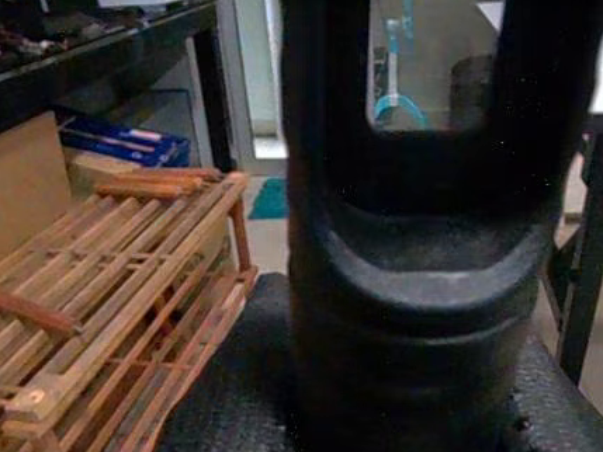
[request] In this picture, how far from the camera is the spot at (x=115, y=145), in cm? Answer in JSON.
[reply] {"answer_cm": 121.5}
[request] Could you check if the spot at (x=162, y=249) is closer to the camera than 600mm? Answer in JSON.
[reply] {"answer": false}
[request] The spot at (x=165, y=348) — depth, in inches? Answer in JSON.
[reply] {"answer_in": 38.0}
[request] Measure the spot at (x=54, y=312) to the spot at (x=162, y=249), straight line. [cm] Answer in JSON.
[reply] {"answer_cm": 19.8}
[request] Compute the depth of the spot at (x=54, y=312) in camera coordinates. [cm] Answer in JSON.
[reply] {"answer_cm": 67.0}
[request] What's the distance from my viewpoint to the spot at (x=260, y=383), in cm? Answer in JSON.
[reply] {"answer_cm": 6.3}
